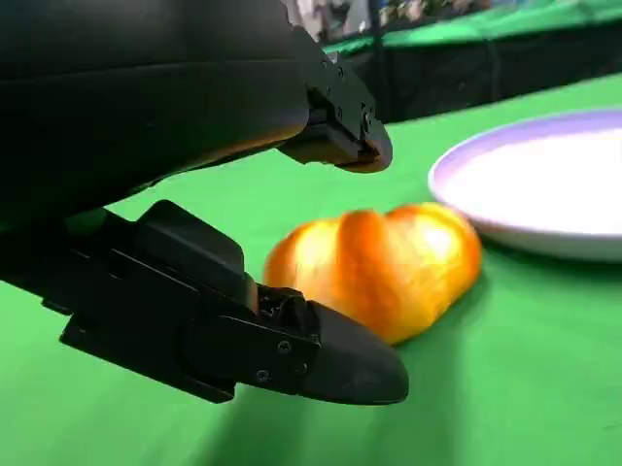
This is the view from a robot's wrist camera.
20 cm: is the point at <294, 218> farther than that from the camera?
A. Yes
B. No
A
